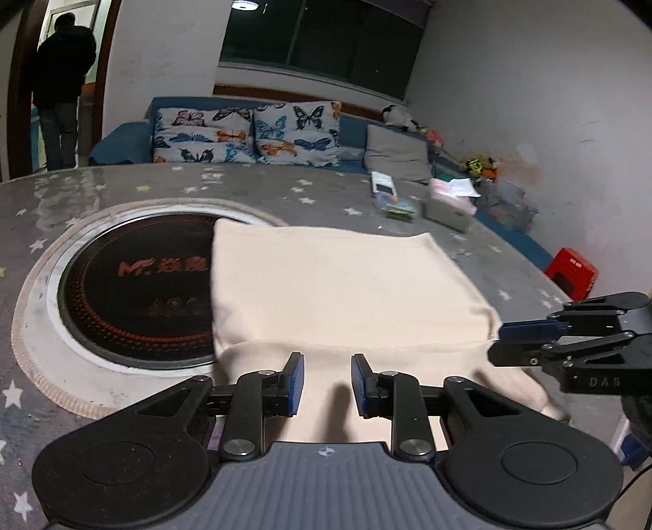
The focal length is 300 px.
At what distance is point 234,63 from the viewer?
1.907 m

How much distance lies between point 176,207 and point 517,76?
2688 millimetres

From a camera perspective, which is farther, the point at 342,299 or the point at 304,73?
the point at 304,73

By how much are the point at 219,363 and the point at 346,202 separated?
0.370 m

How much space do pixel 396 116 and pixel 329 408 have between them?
263.3cm

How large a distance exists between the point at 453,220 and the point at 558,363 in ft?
1.342

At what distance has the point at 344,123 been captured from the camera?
201.2cm

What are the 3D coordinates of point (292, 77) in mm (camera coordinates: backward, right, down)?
(-2139, -303, -1793)

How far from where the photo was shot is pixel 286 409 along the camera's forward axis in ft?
0.315

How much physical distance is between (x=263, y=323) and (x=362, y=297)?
97 mm

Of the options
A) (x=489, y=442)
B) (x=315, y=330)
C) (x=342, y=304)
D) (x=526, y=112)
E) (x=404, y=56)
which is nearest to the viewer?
(x=489, y=442)

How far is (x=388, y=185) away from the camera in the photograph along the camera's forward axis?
1.943 ft

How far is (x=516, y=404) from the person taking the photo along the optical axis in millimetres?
71

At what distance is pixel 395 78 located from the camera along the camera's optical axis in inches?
105.42

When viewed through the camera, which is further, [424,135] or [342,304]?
[424,135]

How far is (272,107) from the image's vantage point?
169.6cm

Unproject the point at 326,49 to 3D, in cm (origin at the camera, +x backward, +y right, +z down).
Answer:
(-225.1, -1.0, -227.5)

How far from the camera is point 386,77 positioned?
8.669 feet

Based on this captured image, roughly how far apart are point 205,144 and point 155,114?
440mm

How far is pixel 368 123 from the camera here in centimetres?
210.1

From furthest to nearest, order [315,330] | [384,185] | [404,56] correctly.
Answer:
[404,56], [384,185], [315,330]

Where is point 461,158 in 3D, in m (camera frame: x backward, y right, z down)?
(-2.359, 1.207, -1.148)

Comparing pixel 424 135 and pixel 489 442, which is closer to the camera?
pixel 489 442
